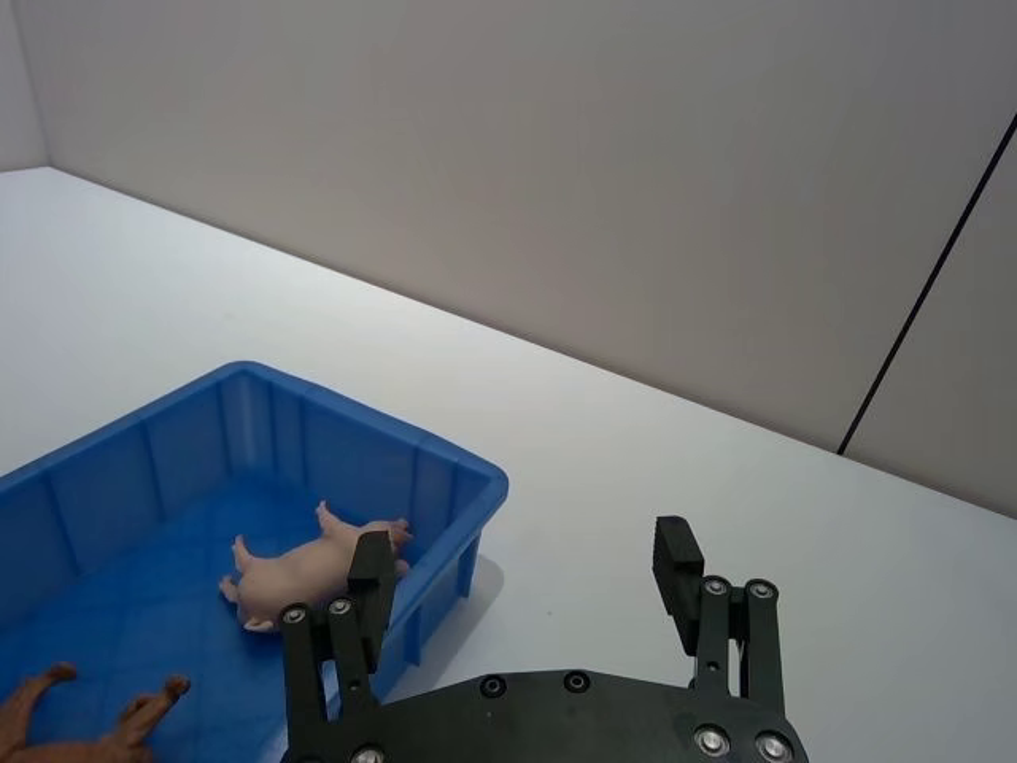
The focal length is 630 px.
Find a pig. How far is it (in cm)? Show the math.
Position in the image: (309, 573)
Endpoints: (226, 598), (375, 521)
Apparent span = sqrt((375 - 226)^2 + (598 - 521)^2) = 168 px
Physical span ≈ 8.1 cm
Distance from the camera = focal length * physical span / apparent span = 630 * 8.1 / 168 = 30.4 cm
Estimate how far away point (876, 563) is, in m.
0.39
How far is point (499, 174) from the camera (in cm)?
53.3
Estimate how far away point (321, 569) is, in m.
0.30
